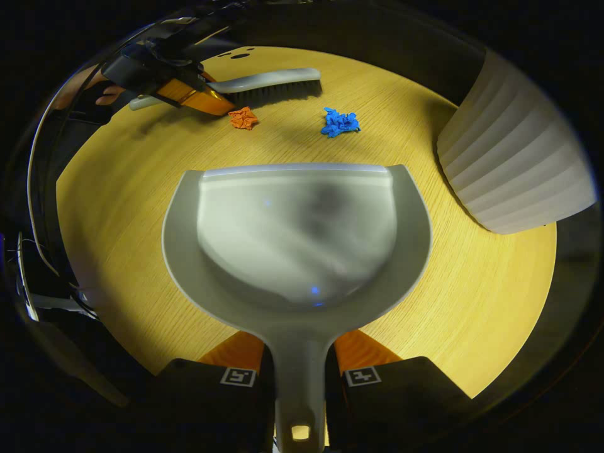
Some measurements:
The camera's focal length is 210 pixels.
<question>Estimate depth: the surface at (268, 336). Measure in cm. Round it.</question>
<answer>10 centimeters</answer>
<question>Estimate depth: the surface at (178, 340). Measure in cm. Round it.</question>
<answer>15 centimeters</answer>
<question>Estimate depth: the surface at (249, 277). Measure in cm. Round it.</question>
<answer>15 centimeters</answer>
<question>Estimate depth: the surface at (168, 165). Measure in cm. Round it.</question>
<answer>21 centimeters</answer>
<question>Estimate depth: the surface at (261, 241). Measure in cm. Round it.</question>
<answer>16 centimeters</answer>
